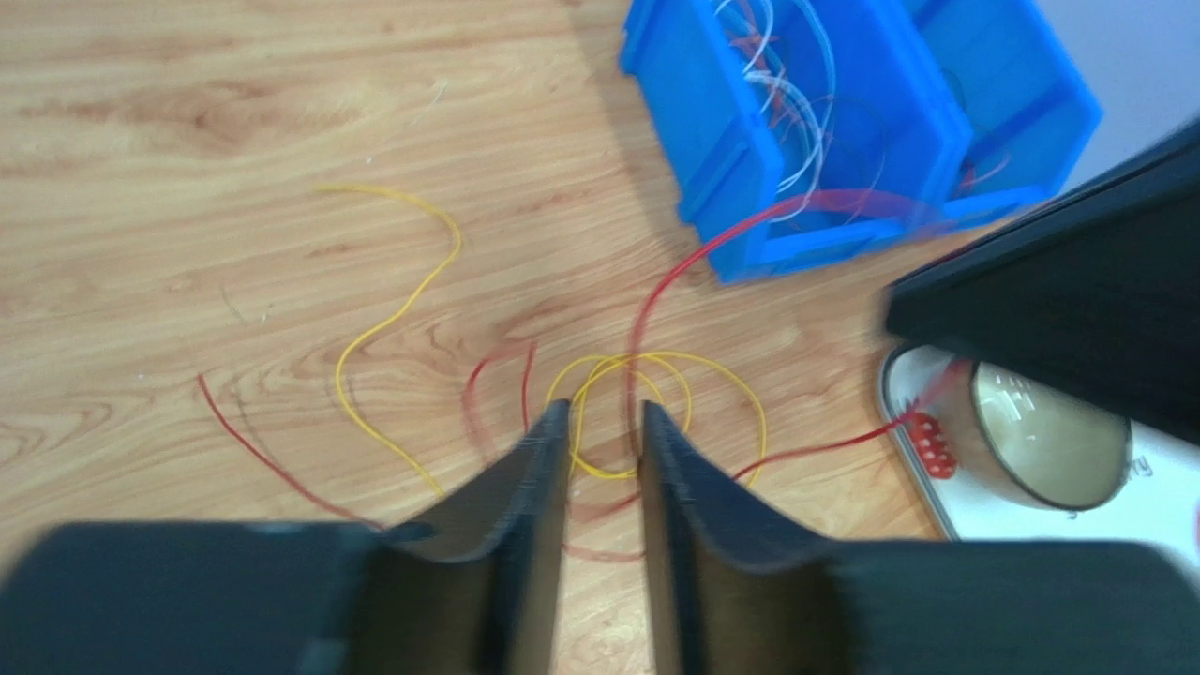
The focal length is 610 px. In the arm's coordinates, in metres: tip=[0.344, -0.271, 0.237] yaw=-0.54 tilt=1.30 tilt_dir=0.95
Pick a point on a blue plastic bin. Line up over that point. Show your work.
Blue plastic bin: at (902, 125)
Going straight down, the gripper lands at: (504, 526)
Gap right in the picture ~ 0.241 m
Gap up in the picture ~ 0.262 m
Picture right, in the arm's axes = (cos(yaw), sin(yaw)) = (cos(-0.54), sin(-0.54)) = (0.858, -0.514)
Picture up, in the arm's axes = (-sin(yaw), cos(yaw)) = (0.514, 0.858)
Move = gap right * picture right + gap up * picture up = 0.241 * (0.858, -0.514) + 0.262 * (0.514, 0.858) = (0.341, 0.101) m
Goal = tip + move = (0.344, -0.271) + (0.341, 0.101) = (0.685, -0.170) m
Distance to move = sqrt(0.341**2 + 0.101**2) = 0.356 m
Lined up to begin with (within 0.02 m)? 0.356 >= 0.02, so no
